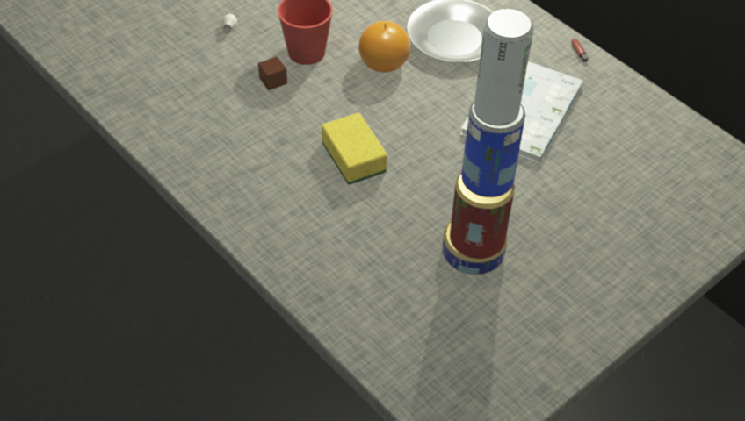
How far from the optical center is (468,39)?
1756mm

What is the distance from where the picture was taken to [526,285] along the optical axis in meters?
1.445

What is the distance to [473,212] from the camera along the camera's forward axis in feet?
4.447

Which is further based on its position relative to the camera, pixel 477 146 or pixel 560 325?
pixel 560 325

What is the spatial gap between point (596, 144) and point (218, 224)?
1.851ft

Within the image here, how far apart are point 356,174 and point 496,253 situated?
0.242m

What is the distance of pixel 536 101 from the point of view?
5.417 feet

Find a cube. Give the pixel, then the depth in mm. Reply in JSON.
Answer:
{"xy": [272, 73], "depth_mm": 1652}

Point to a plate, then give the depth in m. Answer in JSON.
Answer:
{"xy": [449, 29], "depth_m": 1.770}

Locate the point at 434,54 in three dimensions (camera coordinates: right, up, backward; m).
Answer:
(0.097, 0.243, -1.709)

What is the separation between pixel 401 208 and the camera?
1527 millimetres

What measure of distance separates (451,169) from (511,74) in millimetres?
394

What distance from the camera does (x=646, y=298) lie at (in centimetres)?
143.5

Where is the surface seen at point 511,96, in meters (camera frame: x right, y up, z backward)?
(0.155, 0.128, -1.220)

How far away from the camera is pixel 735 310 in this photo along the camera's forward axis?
2358 mm

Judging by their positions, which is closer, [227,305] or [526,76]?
[526,76]

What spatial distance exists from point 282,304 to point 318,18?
1.698 feet

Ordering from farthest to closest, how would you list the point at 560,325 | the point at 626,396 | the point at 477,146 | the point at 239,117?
the point at 626,396 > the point at 239,117 > the point at 560,325 > the point at 477,146

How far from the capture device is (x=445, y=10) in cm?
178.9
